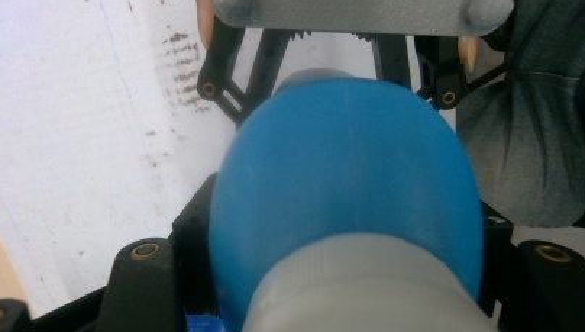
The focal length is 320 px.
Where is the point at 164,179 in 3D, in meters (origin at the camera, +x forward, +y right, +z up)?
(0.323, -0.131, -0.013)

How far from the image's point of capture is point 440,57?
4.62 inches

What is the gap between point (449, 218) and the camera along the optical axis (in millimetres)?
69

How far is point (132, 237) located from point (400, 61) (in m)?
0.336

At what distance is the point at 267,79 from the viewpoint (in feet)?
0.416

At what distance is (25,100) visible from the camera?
1.012ft

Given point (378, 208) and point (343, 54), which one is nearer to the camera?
point (378, 208)

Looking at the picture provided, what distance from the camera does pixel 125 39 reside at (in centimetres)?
28.5

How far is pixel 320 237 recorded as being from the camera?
0.066 meters

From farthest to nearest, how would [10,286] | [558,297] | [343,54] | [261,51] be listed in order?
[10,286], [343,54], [261,51], [558,297]

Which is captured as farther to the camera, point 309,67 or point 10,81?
point 10,81

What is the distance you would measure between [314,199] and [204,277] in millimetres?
37

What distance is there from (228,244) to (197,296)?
0.76 inches

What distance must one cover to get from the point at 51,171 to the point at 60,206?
0.131 ft

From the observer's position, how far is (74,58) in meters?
0.293

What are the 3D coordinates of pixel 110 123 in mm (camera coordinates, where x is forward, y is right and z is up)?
(310, -179, 41)

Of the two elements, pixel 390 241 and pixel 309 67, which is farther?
pixel 309 67

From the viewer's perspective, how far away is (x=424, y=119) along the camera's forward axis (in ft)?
0.236

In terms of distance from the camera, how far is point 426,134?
0.071 m

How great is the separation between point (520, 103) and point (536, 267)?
44.1 centimetres

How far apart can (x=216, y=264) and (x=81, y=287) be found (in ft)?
1.303

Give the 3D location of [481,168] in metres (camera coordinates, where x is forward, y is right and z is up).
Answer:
(0.413, 0.251, -0.004)

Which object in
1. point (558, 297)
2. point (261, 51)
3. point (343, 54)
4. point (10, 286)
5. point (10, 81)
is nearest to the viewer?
point (558, 297)
